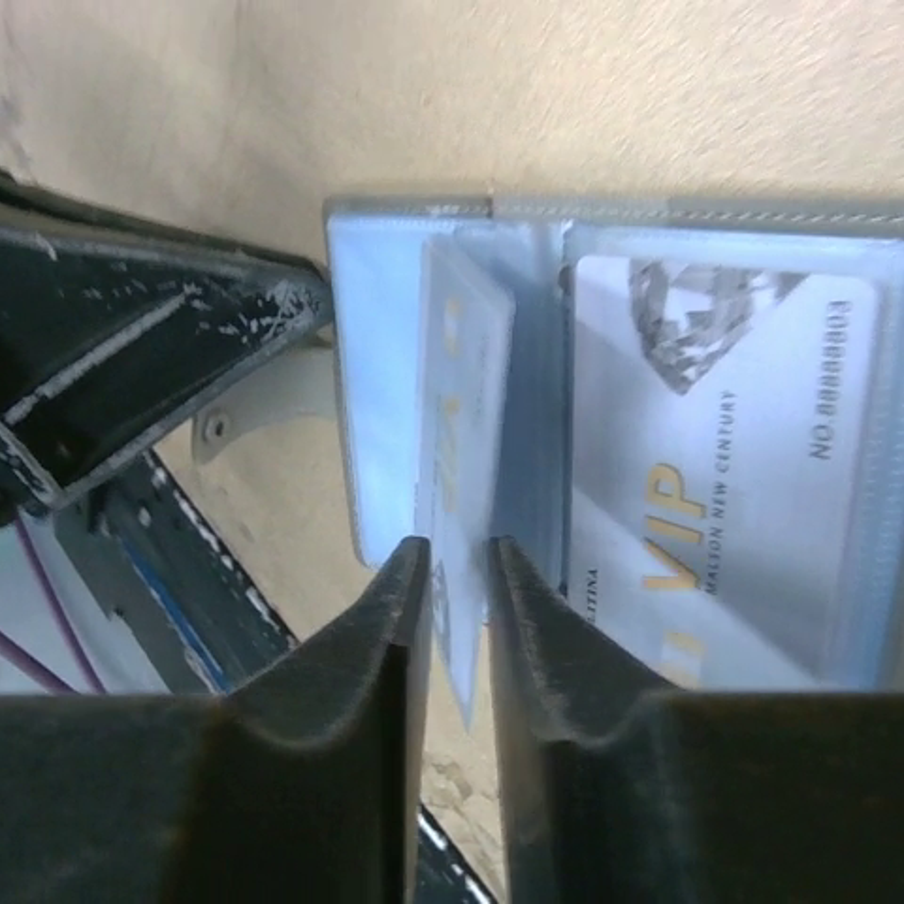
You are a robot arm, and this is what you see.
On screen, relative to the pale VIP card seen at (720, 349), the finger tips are lower.
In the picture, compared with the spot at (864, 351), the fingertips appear lower.
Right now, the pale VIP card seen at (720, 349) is 5.7 cm from the gripper tips.
